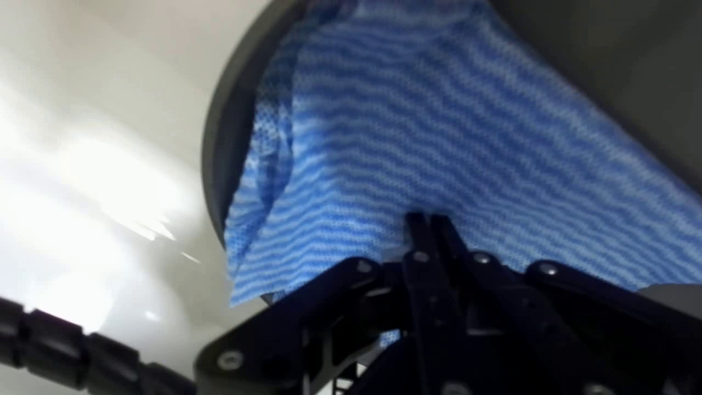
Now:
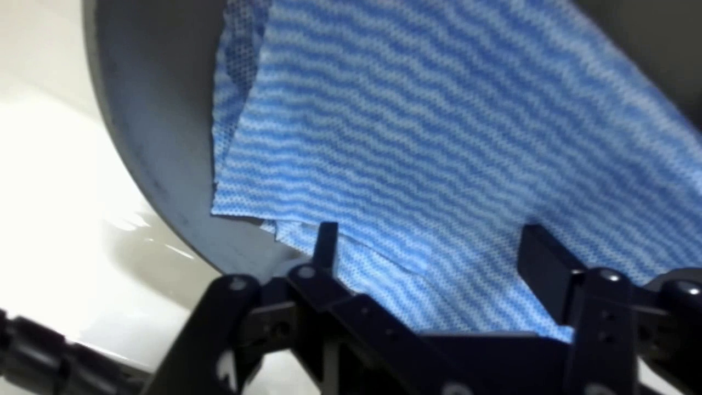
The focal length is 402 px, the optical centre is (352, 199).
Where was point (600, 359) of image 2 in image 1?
on the gripper
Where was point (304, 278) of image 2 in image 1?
on the gripper
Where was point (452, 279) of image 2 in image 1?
hidden
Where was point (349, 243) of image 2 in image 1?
hidden
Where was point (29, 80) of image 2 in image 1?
[94, 103]
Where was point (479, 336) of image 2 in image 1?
on the gripper
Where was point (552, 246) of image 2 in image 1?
on the gripper
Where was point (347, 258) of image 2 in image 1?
hidden
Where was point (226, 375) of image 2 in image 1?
on the gripper
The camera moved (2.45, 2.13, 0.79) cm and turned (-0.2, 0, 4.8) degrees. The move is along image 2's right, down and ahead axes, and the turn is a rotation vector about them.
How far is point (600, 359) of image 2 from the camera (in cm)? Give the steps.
In image 1: it moves with the camera, so can't triangulate
Estimated depth ≈ 7.7 cm
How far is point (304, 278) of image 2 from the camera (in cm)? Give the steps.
In image 1: it moves with the camera, so can't triangulate
Estimated depth ≈ 11.5 cm
